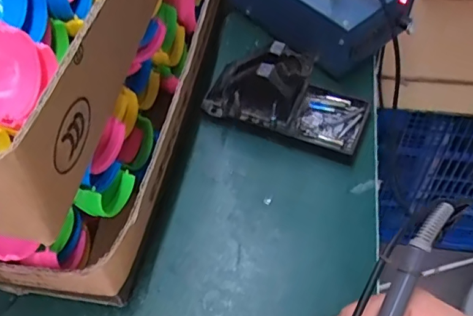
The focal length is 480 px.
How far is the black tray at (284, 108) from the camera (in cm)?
46.4
